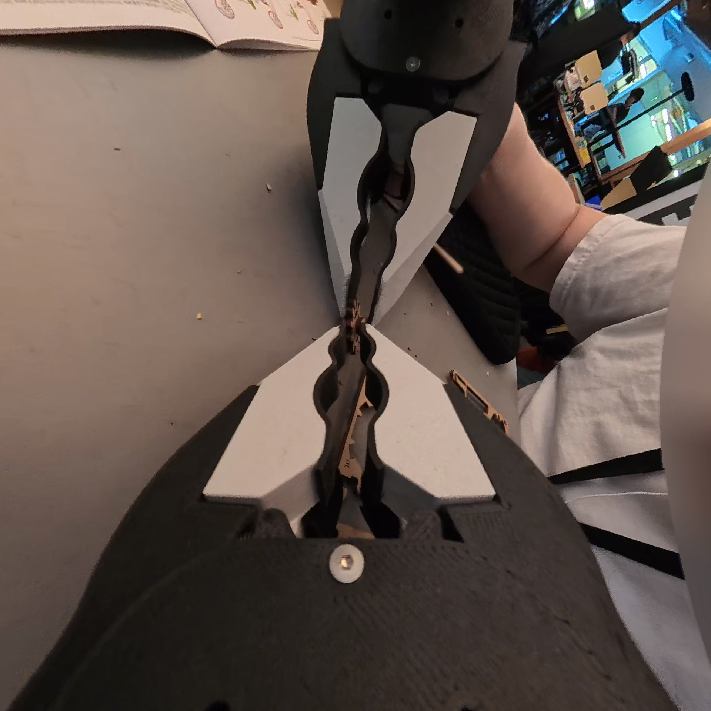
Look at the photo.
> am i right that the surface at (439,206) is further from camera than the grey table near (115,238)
Yes.
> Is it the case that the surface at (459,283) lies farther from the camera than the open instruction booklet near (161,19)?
Yes.
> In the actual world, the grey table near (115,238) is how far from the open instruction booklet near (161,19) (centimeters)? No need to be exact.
Roughly 10 cm.
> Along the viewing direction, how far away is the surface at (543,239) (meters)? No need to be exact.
0.32 m or so.
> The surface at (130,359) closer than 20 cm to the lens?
Yes.
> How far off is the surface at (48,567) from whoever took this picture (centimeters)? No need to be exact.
Estimated at 8 cm.
